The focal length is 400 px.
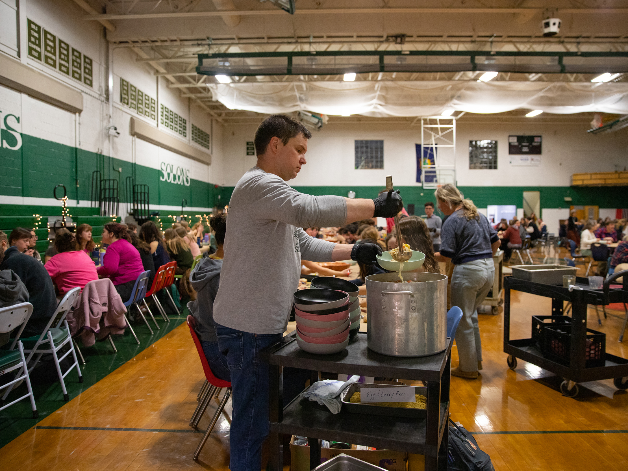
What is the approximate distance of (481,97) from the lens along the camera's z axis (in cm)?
845

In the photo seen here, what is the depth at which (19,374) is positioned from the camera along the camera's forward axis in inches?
136

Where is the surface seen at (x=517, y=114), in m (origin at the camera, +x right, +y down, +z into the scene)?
(9.21, -5.48, 18.01)

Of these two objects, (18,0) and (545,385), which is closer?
(545,385)

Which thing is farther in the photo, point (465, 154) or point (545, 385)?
point (465, 154)

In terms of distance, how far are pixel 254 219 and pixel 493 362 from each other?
363 cm

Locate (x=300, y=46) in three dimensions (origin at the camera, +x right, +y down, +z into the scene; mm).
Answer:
(-378, -5231, 11155)

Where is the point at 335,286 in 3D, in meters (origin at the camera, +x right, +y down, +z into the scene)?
(0.09, 0.21, 1.69)

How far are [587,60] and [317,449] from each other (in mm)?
11278

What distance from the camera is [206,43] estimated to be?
1017cm

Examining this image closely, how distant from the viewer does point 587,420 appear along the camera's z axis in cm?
289

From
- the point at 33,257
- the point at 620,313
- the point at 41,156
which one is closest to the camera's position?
the point at 33,257

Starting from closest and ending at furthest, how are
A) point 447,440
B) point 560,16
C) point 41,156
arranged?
point 447,440 → point 41,156 → point 560,16

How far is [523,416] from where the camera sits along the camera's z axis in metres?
2.96

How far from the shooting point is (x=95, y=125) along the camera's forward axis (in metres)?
9.34

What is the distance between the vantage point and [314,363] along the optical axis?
4.45ft

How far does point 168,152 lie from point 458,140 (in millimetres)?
12858

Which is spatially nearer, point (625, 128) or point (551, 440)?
point (551, 440)

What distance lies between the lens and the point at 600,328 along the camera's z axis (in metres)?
5.26

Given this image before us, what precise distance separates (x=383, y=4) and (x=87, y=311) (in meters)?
8.31

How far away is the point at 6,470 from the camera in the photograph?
237cm

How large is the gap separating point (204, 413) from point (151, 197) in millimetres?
10240

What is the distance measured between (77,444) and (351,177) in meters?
17.1
